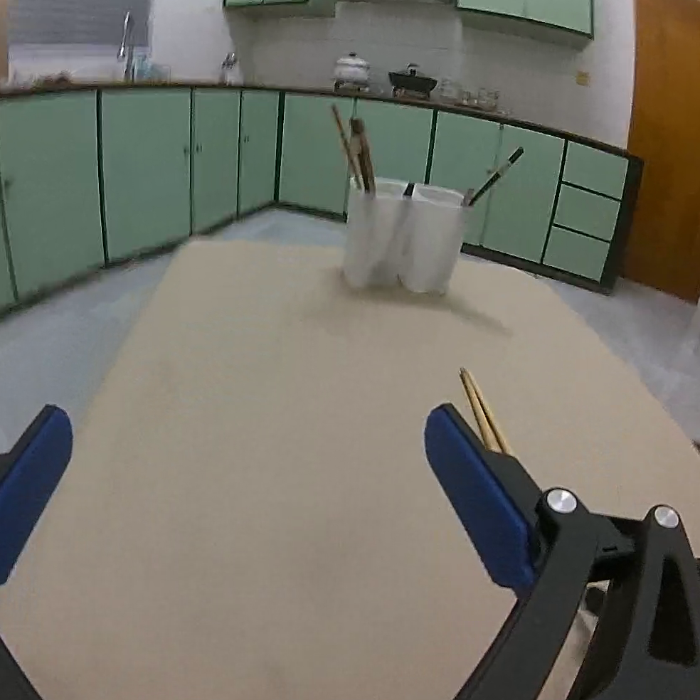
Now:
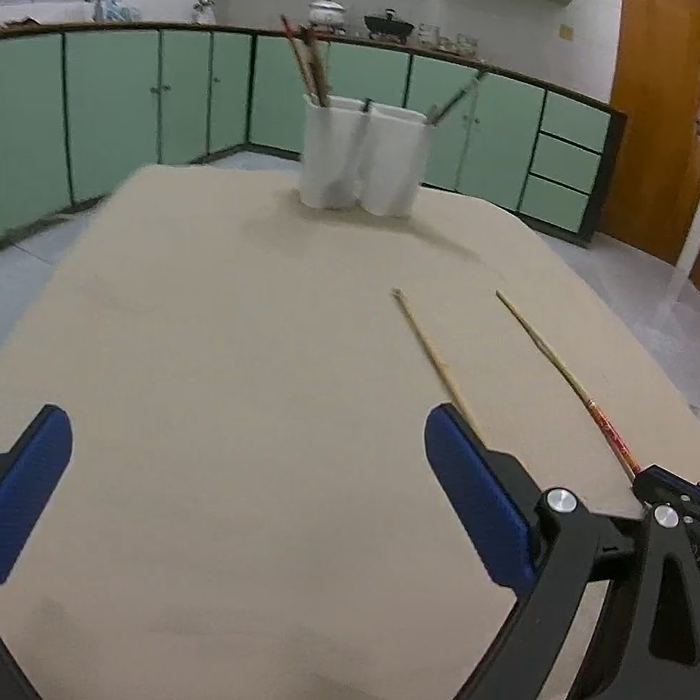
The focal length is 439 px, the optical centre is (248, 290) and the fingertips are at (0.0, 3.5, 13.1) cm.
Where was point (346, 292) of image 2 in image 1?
[392, 372]
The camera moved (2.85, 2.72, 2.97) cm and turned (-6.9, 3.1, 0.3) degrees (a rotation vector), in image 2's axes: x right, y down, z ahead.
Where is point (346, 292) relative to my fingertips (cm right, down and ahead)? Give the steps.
Match in image 1: (392, 372)
Lens distortion: too large to triangulate
Depth ≈ 35.7 cm
Right of the camera = (x - centre x) × depth / focal length = (346 - 248) × 35.7 / 439 = 8.0 cm
Down from the camera = (y - centre y) × depth / focal length = (292 - 290) × 35.7 / 439 = 0.2 cm
Offset = (right, down, depth) - fingertips = (8.0, 0.2, 35.7) - (0.0, 3.5, 13.1) = (8.0, -3.3, 22.6) cm
Is that point where the fingertips would close? no
